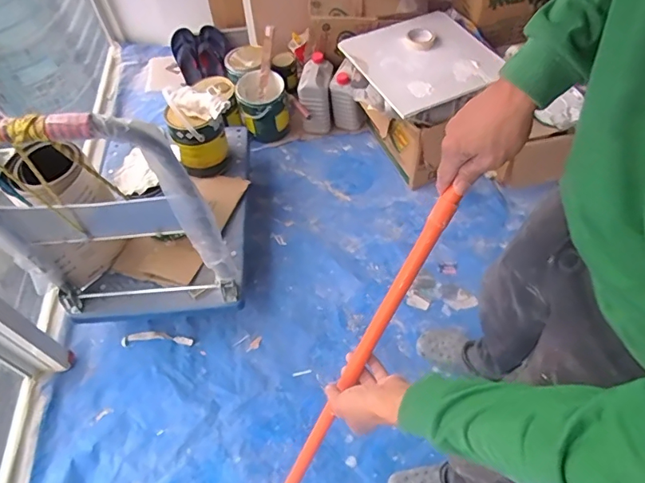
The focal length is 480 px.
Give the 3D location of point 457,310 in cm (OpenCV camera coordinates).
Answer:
(37.9, 19.5, 136.2)

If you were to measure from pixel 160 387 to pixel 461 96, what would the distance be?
3.784 feet

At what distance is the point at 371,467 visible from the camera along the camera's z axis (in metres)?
1.14

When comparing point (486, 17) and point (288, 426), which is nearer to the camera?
point (288, 426)

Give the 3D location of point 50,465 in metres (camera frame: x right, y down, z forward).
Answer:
(-0.657, 0.544, 1.169)

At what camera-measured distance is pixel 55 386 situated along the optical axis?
124.0 centimetres

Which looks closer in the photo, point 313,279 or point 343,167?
point 313,279

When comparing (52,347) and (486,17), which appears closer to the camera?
(52,347)

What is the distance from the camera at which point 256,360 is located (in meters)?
1.30

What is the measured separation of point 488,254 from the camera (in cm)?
148.6

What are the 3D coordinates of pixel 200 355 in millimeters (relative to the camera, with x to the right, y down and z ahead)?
(-329, 309, 1304)

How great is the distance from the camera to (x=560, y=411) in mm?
376

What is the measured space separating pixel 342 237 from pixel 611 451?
1194mm

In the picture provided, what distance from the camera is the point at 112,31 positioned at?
186.9cm

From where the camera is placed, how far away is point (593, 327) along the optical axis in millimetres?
509

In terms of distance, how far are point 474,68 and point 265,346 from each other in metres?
1.00

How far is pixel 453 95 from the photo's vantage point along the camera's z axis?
54.36 inches

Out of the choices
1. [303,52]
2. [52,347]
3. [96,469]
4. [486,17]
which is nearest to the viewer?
[96,469]

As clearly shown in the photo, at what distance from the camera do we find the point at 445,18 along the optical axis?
1.52m

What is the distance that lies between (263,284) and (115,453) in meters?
0.57

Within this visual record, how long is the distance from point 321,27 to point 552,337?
52.78 inches

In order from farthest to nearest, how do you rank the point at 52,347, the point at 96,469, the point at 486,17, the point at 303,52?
1. the point at 303,52
2. the point at 486,17
3. the point at 52,347
4. the point at 96,469

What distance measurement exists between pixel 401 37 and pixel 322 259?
2.387 ft
